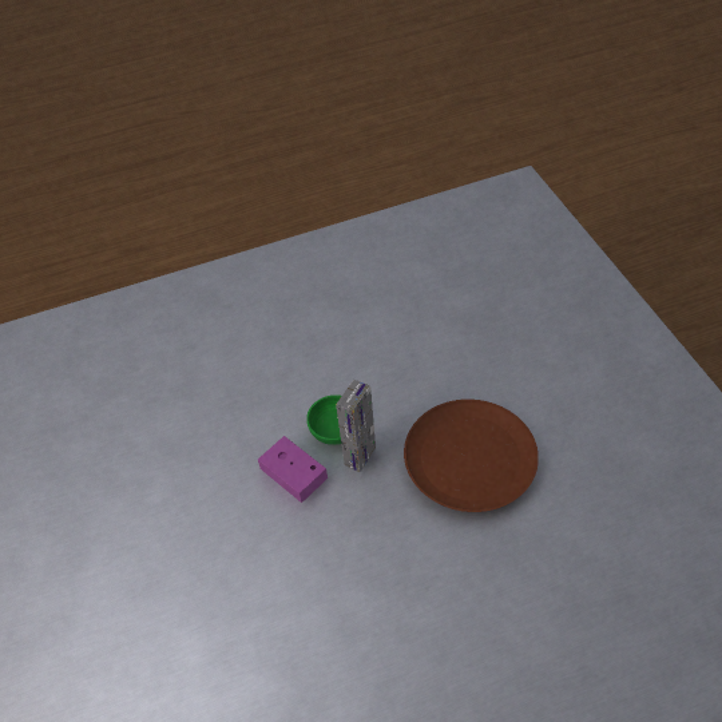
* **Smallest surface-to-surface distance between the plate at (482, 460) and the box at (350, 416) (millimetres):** 40
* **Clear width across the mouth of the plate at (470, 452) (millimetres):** 172
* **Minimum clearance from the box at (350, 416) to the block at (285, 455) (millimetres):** 29
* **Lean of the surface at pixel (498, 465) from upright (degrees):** 90
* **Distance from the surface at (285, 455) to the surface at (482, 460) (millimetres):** 264
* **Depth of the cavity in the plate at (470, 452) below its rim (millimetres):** 11
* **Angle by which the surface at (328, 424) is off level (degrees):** 0
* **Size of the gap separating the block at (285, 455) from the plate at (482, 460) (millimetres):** 105
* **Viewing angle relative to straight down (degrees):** 39
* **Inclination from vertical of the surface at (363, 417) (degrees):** 0
